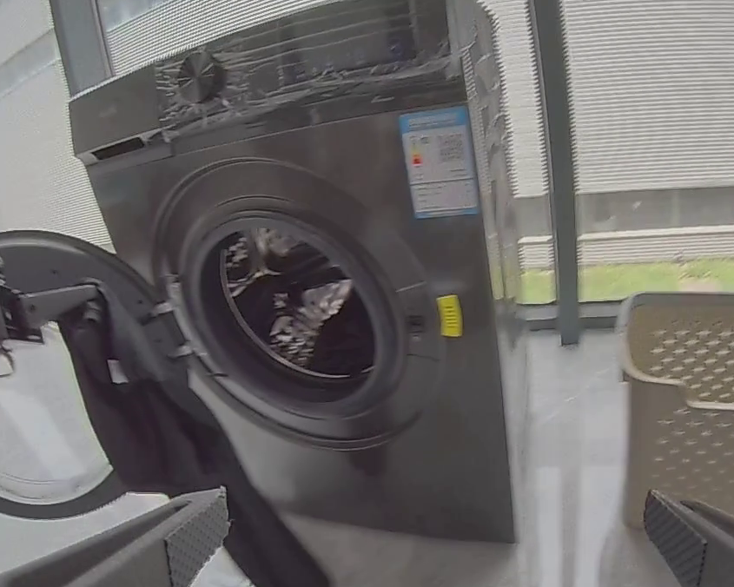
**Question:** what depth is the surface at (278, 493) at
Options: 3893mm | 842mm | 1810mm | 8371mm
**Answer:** 842mm

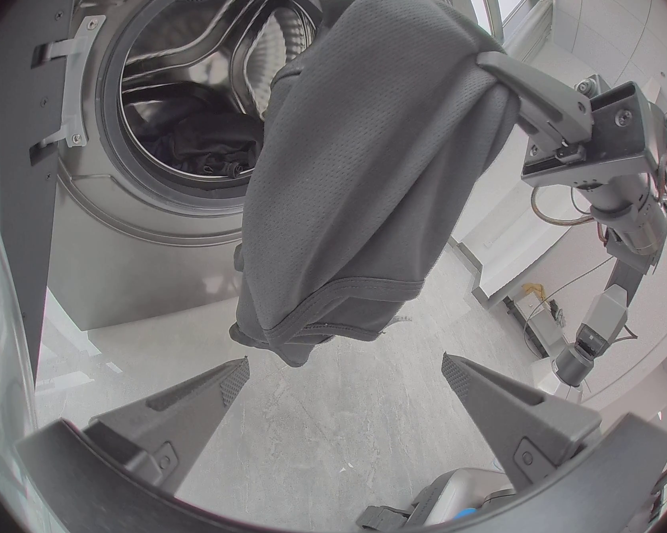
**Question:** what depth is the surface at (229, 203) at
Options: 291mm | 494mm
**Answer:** 291mm

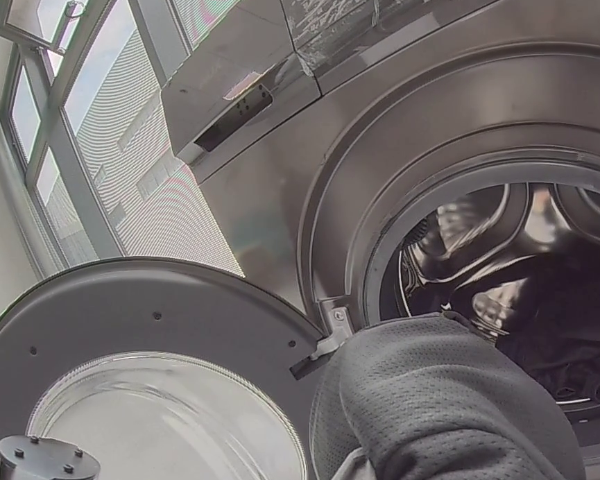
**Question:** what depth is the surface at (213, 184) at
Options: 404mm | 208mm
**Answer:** 404mm

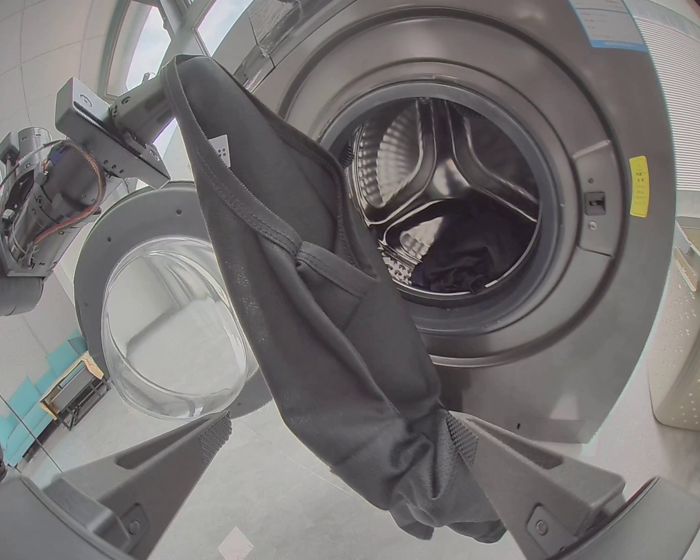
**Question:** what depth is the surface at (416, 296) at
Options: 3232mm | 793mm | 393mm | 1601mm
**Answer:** 393mm

